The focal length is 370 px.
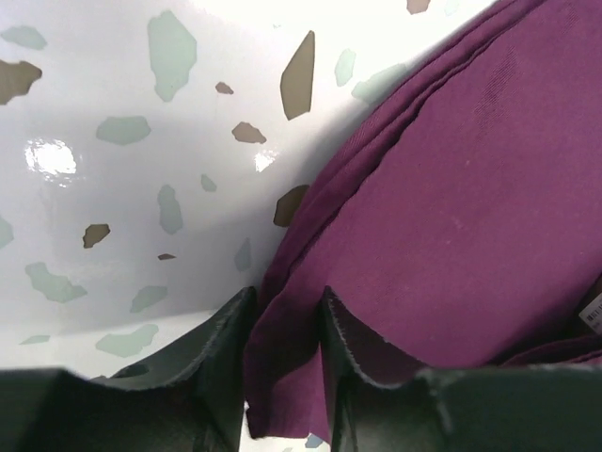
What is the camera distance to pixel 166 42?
96 millimetres

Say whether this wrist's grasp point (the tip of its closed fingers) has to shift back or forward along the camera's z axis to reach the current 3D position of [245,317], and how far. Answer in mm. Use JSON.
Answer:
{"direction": "back", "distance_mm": 32}

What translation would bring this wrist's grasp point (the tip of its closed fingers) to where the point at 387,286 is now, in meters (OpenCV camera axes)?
(0.046, 0.003, 0.024)

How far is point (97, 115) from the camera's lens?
99 millimetres

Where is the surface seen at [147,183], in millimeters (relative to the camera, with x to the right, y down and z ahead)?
(-50, -14, 113)

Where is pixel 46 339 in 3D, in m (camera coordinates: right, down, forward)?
(-0.092, 0.039, 0.128)

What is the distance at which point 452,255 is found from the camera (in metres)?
0.18

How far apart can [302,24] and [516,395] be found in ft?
0.35

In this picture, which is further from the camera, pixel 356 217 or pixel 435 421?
pixel 356 217

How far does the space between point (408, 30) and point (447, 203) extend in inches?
2.88

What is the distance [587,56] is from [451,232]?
0.290 ft

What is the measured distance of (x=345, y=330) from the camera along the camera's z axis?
0.10 m

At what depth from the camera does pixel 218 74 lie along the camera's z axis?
0.10 meters

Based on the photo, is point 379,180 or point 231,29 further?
point 379,180

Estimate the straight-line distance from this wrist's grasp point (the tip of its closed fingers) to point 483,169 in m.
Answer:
0.10

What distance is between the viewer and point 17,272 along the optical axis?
0.368 ft

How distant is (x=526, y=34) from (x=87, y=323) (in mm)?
189

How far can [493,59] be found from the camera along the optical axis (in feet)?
0.43

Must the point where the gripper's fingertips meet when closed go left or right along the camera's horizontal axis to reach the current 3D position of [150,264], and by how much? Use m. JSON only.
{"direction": "left", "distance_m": 0.046}

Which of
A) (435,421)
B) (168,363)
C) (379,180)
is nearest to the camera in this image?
(435,421)

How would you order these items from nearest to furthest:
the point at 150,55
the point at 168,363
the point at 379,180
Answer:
the point at 168,363, the point at 150,55, the point at 379,180

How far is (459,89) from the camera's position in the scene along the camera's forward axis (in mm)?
132

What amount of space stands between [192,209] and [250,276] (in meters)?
0.04

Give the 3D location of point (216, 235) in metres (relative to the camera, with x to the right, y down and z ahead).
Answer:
(-0.032, 0.002, 0.132)

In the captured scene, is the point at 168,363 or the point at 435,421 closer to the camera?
the point at 435,421

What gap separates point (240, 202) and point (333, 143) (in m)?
0.04

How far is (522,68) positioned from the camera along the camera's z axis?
13.7cm
